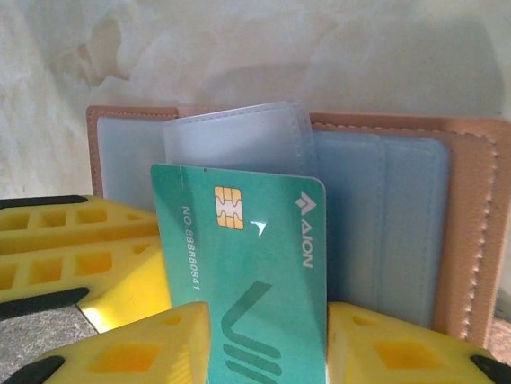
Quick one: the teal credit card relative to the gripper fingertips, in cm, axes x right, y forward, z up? (-0.7, -0.2, 2.3)
